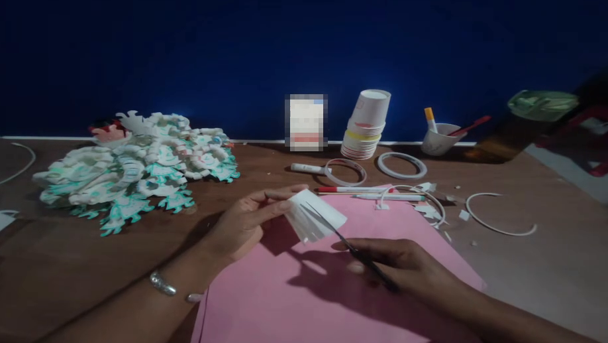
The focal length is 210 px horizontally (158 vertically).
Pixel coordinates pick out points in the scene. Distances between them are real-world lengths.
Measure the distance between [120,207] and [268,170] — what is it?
25.6 centimetres

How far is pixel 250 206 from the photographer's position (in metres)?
0.285

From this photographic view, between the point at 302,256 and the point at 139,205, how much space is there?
28.0cm

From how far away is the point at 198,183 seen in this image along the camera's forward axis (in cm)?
41.1

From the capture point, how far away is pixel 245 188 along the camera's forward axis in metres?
0.402

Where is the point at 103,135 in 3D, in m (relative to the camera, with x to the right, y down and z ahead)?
(-0.330, -0.079, 0.328)

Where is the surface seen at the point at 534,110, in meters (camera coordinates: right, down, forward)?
(0.381, -0.135, 0.354)

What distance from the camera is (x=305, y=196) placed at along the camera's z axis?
0.282 meters

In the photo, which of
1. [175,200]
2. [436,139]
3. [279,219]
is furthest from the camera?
[436,139]

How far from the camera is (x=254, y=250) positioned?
12.23 inches

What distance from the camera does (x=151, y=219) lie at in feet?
1.137

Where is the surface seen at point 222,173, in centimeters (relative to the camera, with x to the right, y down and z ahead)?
(-16.3, 0.5, 41.8)

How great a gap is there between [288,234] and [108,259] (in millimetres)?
250

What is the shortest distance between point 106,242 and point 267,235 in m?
0.240

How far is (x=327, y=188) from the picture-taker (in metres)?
0.391

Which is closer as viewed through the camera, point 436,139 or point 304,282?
point 304,282

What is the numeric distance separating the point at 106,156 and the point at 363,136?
0.456 m

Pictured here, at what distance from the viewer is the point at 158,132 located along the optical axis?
15.06 inches

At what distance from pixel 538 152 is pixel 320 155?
6.513ft

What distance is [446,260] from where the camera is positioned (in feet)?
1.011

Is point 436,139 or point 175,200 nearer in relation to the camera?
point 175,200

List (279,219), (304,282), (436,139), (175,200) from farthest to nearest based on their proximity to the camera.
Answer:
(436,139), (175,200), (279,219), (304,282)
